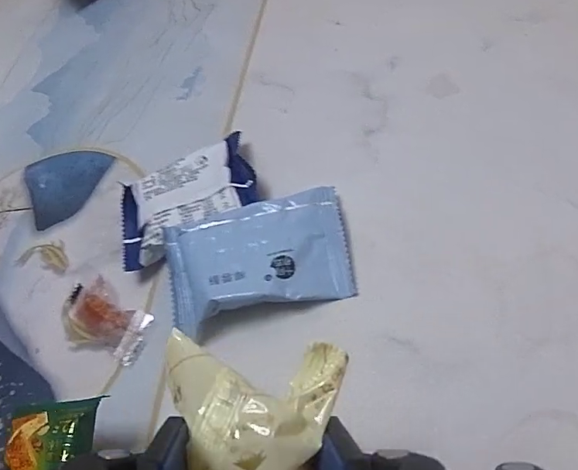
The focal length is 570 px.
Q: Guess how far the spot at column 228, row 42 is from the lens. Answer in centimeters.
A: I'd say 41.4 cm.
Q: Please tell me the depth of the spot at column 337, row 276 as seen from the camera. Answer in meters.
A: 0.261 m.
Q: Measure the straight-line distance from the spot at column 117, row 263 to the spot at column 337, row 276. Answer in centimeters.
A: approx 13.3 cm
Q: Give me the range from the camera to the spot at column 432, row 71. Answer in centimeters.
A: Roughly 32.5 cm from the viewpoint.
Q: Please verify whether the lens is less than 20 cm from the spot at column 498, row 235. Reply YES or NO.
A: NO
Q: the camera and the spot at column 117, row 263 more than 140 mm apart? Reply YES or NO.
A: YES
